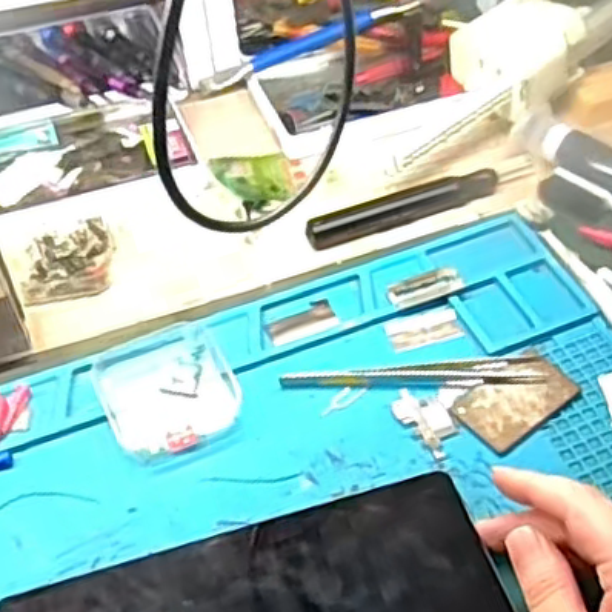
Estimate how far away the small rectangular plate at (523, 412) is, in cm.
46.0
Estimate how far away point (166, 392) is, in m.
0.45
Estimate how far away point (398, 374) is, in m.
0.46
